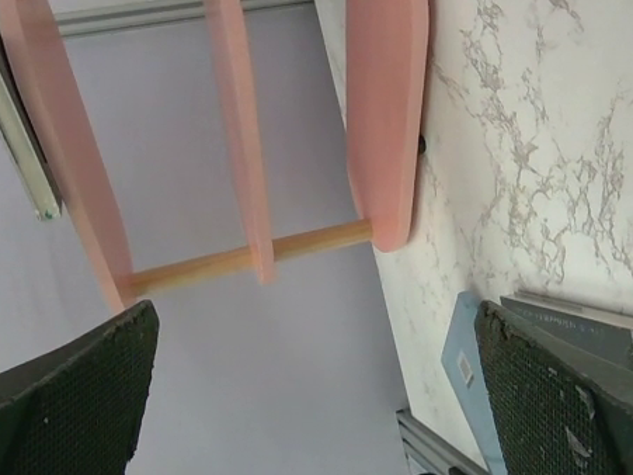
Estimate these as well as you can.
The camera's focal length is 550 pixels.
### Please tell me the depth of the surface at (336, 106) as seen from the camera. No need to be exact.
Around 92 cm.

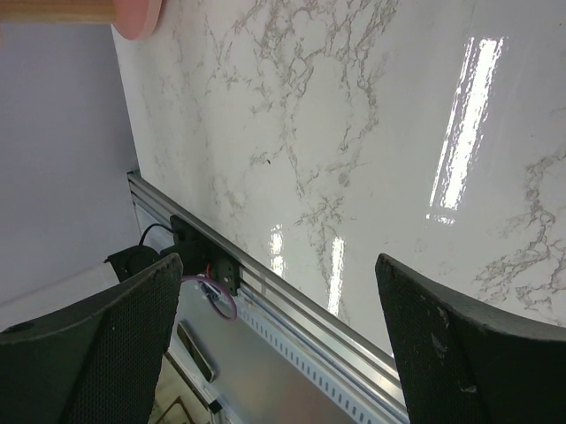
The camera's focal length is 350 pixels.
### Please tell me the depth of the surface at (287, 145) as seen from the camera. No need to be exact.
Around 36 cm.

